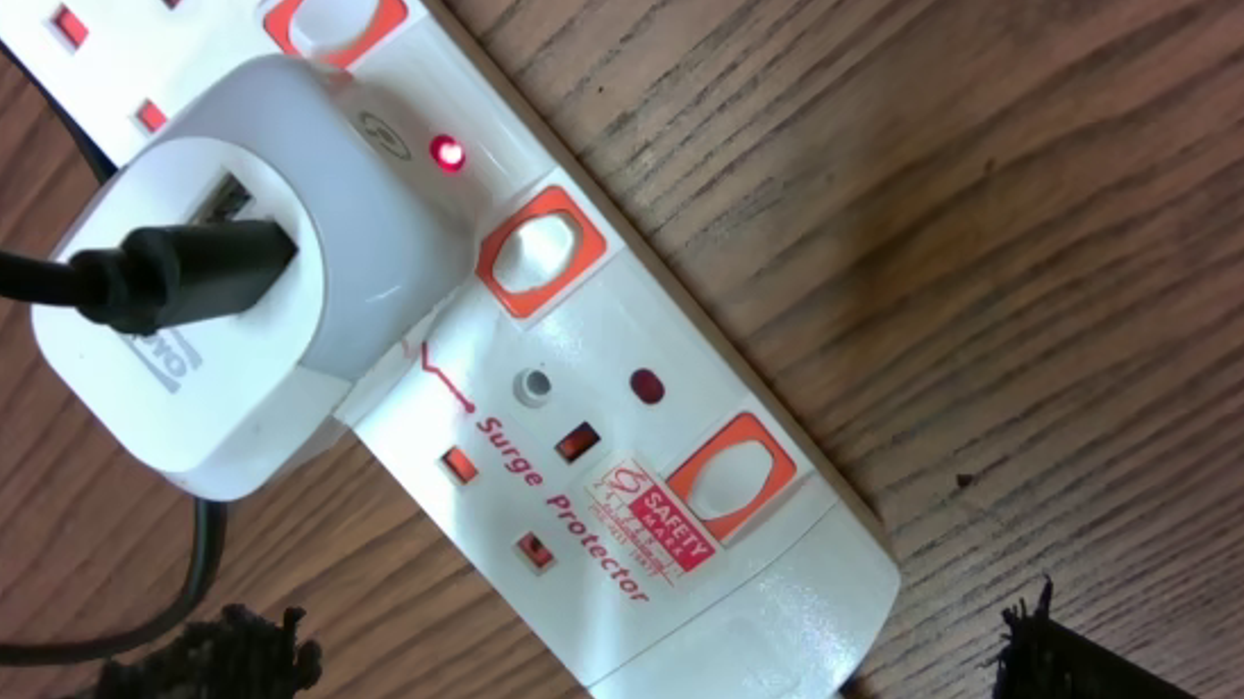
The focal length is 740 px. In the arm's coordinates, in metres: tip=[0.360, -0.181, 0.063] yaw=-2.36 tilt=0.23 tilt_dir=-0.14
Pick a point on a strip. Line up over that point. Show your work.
Strip: pixel (450, 153)
Going straight down, the gripper lands at: (684, 509)
Gap right in the picture: about -0.043 m
Gap up in the picture: about 0.065 m
Picture right, in the arm's axes = (cos(yaw), sin(yaw)) = (cos(-2.36), sin(-2.36)) = (-0.710, -0.704)
Picture up, in the arm's axes = (-sin(yaw), cos(yaw)) = (0.704, -0.710)
Move = gap right * picture right + gap up * picture up = -0.043 * (-0.710, -0.704) + 0.065 * (0.704, -0.710) = (0.076, -0.016) m
New position = tip + move = (0.360, -0.181) + (0.076, -0.016) = (0.436, -0.197) m
Length of the move = sqrt(0.076^2 + (-0.016)^2) = 0.078 m
Lined up before the move (within 0.02 m)? 0.078 >= 0.02, so no
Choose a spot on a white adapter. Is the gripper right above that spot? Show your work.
White adapter: pixel (366, 200)
Going straight down, the gripper lands at: (684, 509)
Gap right in the picture: about -0.043 m
Gap up in the picture: about 0.056 m
Picture right, in the arm's axes = (cos(yaw), sin(yaw)) = (cos(-2.36), sin(-2.36)) = (-0.710, -0.704)
Picture up, in the arm's axes = (-sin(yaw), cos(yaw)) = (0.704, -0.710)
Move = gap right * picture right + gap up * picture up = -0.043 * (-0.710, -0.704) + 0.056 * (0.704, -0.710) = (0.070, -0.009) m
New position = tip + move = (0.360, -0.181) + (0.070, -0.009) = (0.430, -0.190) m
Length of the move = sqrt(0.070^2 + (-0.009)^2) = 0.071 m
Lined up (within 0.02 m)? 0.071 >= 0.02, so no
